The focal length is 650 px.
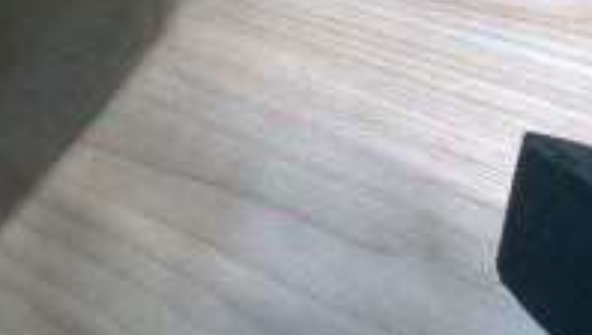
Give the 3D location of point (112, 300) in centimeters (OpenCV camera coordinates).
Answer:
(-3.8, 2.8, 13.2)

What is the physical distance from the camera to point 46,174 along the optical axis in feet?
0.481

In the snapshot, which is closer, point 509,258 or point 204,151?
point 509,258

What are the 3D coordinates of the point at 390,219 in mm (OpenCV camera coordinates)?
(19, 11, 146)

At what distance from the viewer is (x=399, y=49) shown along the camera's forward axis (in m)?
0.173

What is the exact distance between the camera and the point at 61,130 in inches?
5.93

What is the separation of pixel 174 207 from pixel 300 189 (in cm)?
2.8

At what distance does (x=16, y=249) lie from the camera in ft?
0.446

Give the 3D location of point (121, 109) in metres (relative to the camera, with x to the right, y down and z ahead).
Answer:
(-0.044, -0.015, 0.158)

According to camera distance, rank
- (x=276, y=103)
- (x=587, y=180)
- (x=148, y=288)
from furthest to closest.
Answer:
(x=276, y=103)
(x=148, y=288)
(x=587, y=180)

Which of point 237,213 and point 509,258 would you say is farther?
point 237,213

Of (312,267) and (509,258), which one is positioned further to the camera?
(312,267)

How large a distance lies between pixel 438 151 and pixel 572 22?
57 mm

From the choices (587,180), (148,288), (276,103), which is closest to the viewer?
(587,180)

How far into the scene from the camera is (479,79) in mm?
169

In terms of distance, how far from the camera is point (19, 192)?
0.470ft

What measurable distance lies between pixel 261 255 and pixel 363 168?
0.105 ft

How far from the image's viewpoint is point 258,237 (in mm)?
142

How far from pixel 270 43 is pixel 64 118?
0.190 ft

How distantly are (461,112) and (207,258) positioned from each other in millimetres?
71

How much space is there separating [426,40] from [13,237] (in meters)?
0.114

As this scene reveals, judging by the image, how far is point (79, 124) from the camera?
0.155m

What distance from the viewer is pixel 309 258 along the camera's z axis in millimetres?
140
